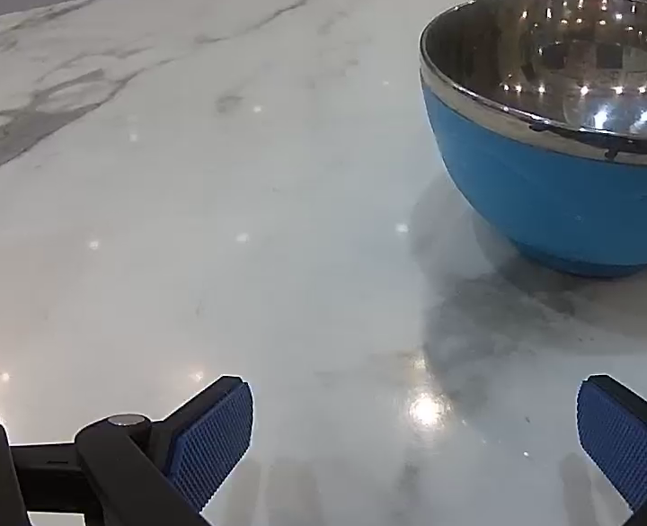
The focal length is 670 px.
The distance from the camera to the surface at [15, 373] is 21.1 cm.
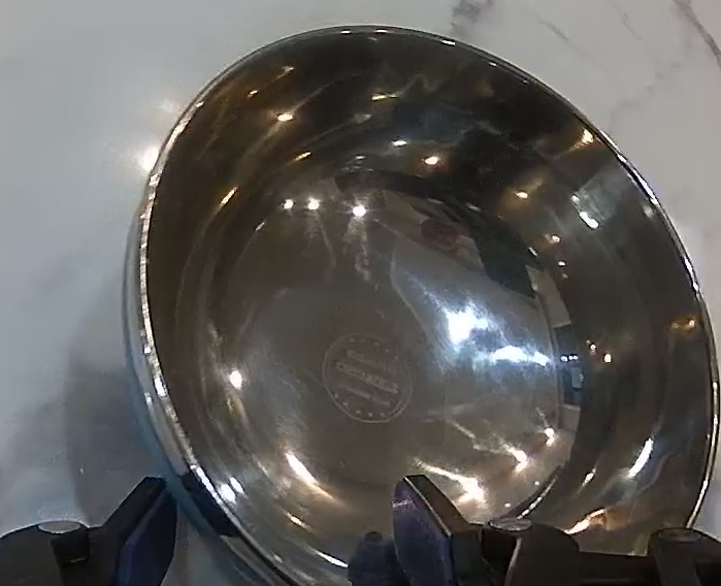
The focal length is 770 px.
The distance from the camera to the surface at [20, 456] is 15.9 cm.
